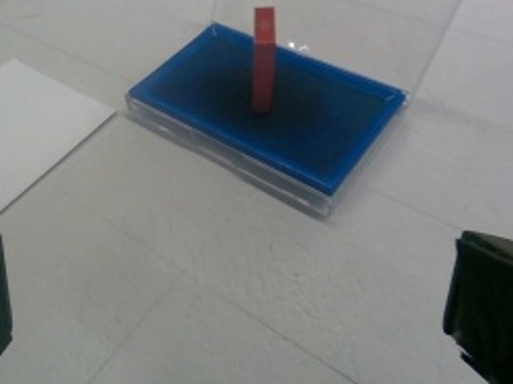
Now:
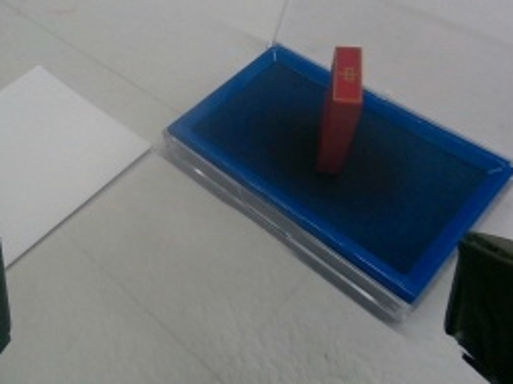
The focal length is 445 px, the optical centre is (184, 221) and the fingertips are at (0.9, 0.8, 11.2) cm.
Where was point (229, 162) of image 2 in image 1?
[182, 111]
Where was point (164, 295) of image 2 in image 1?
[136, 218]
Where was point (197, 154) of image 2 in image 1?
[155, 109]
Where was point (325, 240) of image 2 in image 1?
[263, 159]
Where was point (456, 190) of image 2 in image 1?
[362, 114]
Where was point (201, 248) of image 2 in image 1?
[164, 181]
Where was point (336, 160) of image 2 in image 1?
[265, 98]
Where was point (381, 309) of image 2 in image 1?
[311, 209]
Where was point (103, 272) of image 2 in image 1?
[83, 207]
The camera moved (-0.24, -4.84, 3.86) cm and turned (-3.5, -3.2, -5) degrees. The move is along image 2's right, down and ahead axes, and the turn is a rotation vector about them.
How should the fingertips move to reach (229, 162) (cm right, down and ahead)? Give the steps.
In image 1: (182, 111)
Lens distortion: small
Corrected for the turn = (182, 111) rotated by (3.5, 3.2, 5) degrees = (218, 83)
Shift in y = 83 − 162 = -79 px
Pixels from centre = 83 − 221 = -138 px
Depth = (focal length × move down − pixels from centre × move ahead) ÷ shift = (445 × (-4.84) − (-138) × 3.86) ÷ (-79) = (-2153.8 − (-532.68)) ÷ (-79) = -1621.12 ÷ (-79) = 20.5 cm
Right of the camera = (x − centre x) × depth ÷ focal length = (229 − 184) × 20.5 ÷ 445 = 2.1 cm
Down from the camera = (y − centre y) × depth ÷ focal length = (162 − 221) × 20.5 ÷ 445 = -2.7 cm
From the fingertips = (right, down, depth) − fingertips = (2.1, -2.7, 20.5) − (0.9, 0.8, 11.2) = (1.2, -3.5, 9.3) cm
If I closed now, would that point be between the fingertips? no
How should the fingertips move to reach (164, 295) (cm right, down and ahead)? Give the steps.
In image 1: (136, 218)
Lens distortion: small
Corrected for the turn = (136, 218) rotated by (3.5, 3.2, 5) degrees = (163, 188)
Shift in y = 188 − 295 = -107 px
Pixels from centre = 188 − 221 = -33 px
Depth = (focal length × move down − pixels from centre × move ahead) ÷ shift = (445 × (-4.84) − (-33) × 3.86) ÷ (-107) = (-2153.8 − (-127.38)) ÷ (-107) = -2026.42 ÷ (-107) = 18.9 cm
Right of the camera = (x − centre x) × depth ÷ focal length = (164 − 184) × 18.9 ÷ 445 = -0.8 cm
Down from the camera = (y − centre y) × depth ÷ focal length = (295 − 221) × 18.9 ÷ 445 = 3.1 cm
From the fingertips = (right, down, depth) − fingertips = (-0.8, 3.1, 18.9) − (0.9, 0.8, 11.2) = (-1.7, 2.3, 7.7) cm
If I closed now, would that point be between the fingertips? no
